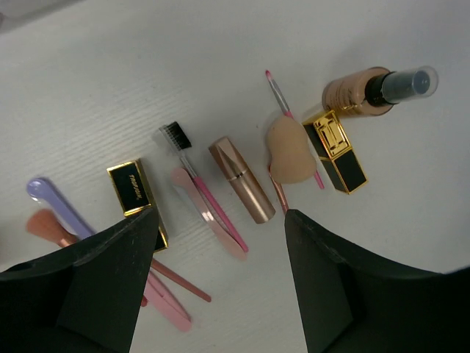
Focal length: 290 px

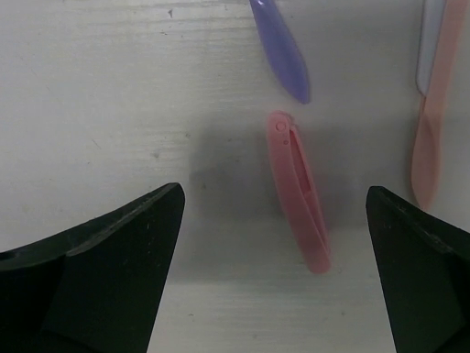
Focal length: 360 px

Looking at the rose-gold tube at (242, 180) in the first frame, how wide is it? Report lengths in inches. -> 0.8 in.
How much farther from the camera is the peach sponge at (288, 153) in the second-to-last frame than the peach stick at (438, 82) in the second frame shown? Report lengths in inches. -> 3.3 in.
